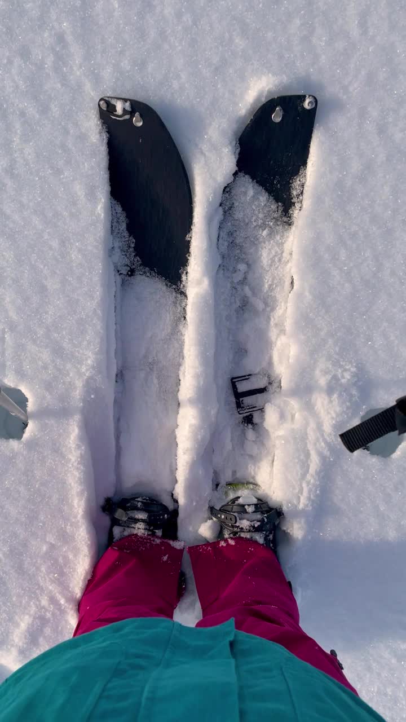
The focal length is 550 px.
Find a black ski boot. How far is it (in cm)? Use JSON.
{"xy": [140, 518], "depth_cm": 93.8}
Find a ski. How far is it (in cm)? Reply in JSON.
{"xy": [145, 306], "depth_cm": 95.7}
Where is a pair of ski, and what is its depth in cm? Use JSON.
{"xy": [164, 294], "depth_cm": 95.3}
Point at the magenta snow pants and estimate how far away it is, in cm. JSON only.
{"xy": [216, 584], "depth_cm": 90.3}
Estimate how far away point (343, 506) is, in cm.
96.7
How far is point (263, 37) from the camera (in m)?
0.853
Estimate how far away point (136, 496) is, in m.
0.973
